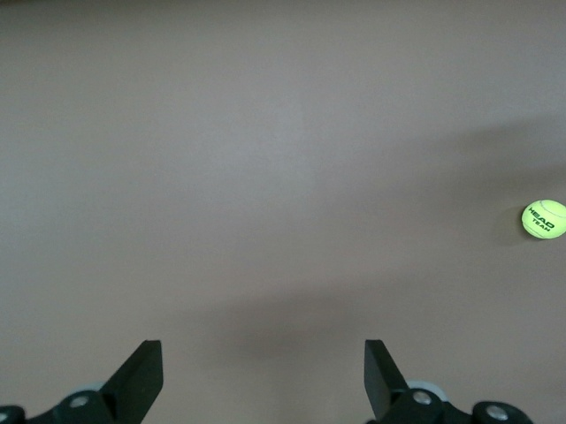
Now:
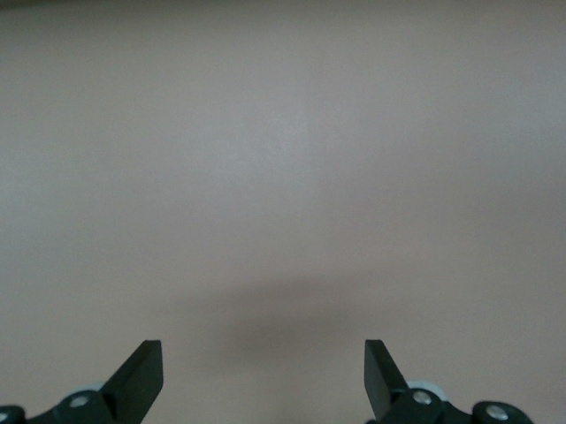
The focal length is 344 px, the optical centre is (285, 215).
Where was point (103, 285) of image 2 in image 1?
[100, 278]
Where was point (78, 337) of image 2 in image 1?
[76, 331]
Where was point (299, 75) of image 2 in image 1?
[291, 65]
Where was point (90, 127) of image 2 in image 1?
[86, 121]
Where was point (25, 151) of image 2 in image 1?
[22, 146]
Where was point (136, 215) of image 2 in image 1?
[132, 207]
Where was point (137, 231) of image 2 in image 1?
[133, 224]
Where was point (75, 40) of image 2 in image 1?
[70, 36]
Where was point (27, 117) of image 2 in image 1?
[24, 112]
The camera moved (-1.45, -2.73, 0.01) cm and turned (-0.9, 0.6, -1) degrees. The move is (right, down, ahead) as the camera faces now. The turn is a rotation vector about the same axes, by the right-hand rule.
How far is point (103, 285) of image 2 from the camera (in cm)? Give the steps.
In image 1: (100, 278)
Lens distortion: small
Corrected for the turn = (100, 278) rotated by (0.9, -0.6, 1) degrees = (95, 269)
Disparity in y = 269 - 285 = -16 px
Pixels from centre = 269 - 215 = 54 px
Depth = (focal length × move down - pixels from centre × move ahead) / disparity = (344 × (-2.73) - 54 × 0.01) / (-16) = (-939.12 - 0.54) / (-16) = -939.66 / (-16) = 58.7 cm
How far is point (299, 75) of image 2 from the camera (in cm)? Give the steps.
In image 1: (291, 65)
Lens distortion: small
Corrected for the turn = (291, 65) rotated by (0.9, -0.6, 1) degrees = (290, 59)
Disparity in y = 59 - 75 = -16 px
Pixels from centre = 59 - 215 = -156 px
Depth = (focal length × move down - pixels from centre × move ahead) / disparity = (344 × (-2.73) - (-156) × 0.01) / (-16) = (-939.12 - (-1.56)) / (-16) = -937.56 / (-16) = 58.6 cm
